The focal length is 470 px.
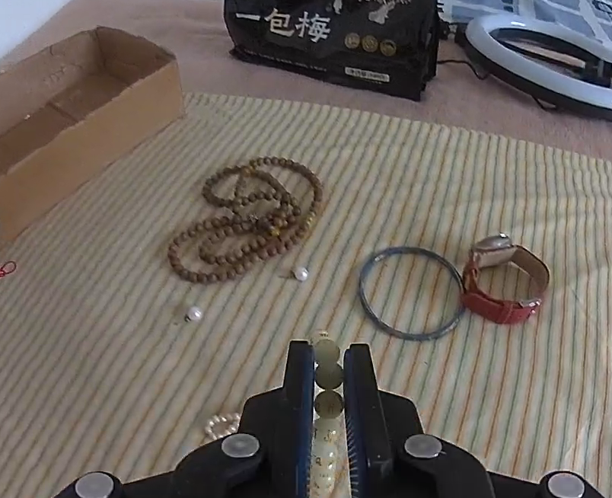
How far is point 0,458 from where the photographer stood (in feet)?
0.734

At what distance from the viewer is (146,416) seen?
0.248 metres

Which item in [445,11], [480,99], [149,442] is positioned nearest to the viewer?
[149,442]

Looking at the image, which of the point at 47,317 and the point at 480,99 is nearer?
the point at 47,317

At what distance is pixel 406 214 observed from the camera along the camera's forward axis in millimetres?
343

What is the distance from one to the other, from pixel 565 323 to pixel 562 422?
0.236 feet

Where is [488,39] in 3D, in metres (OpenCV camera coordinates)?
(0.212, -0.243, 0.478)

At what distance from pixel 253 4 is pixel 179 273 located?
324mm

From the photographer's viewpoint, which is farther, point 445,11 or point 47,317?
point 445,11

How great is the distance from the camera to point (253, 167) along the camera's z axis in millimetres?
375

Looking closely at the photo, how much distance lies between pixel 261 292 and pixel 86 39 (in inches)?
14.85

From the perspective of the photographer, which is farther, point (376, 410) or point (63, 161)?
point (63, 161)

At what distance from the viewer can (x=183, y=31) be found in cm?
57.7

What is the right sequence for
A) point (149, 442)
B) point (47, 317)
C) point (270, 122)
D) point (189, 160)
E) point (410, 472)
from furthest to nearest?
point (270, 122)
point (189, 160)
point (47, 317)
point (149, 442)
point (410, 472)

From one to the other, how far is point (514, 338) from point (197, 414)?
199 mm

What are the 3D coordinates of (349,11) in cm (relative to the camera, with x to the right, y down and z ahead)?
(4.3, -24.1, 43.0)

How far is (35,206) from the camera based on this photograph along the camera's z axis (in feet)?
1.118

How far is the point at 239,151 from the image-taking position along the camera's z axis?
0.396m

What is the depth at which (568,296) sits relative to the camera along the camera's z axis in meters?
0.289

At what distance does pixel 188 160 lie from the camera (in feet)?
1.282

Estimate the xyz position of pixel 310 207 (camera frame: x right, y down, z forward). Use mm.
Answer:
(4, -31, 346)

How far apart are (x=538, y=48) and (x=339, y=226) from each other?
1.468 ft

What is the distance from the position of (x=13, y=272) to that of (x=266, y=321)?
0.678 feet
